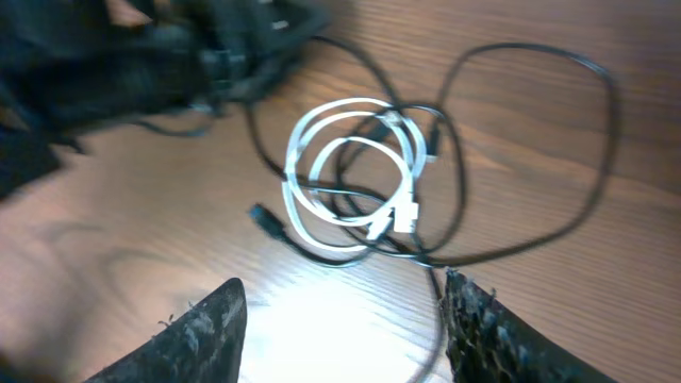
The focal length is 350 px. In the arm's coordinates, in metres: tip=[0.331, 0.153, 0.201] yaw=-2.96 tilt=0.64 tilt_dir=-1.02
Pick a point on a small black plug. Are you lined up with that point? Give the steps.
Small black plug: pixel (263, 217)
Where the gripper would land if lowered straight down: (402, 269)
Gap right in the image ≈ -0.133 m
Gap up in the image ≈ 0.047 m
Image right, in the arm's axes = (cos(yaw), sin(yaw)) = (cos(-2.96), sin(-2.96)) = (-0.984, -0.181)
Image up, in the arm's axes = (-sin(yaw), cos(yaw)) = (0.181, -0.984)
Move = gap right · image right + gap up · image up = -0.133 · (-0.984, -0.181) + 0.047 · (0.181, -0.984) = (0.139, -0.022) m
Goal = tip + move = (0.331, 0.153) + (0.139, -0.022) = (0.470, 0.131) m
Distance to move = √(0.139² + (-0.022)²) = 0.141 m
Lined up (within 0.02 m)? 0.141 ≥ 0.02, so no
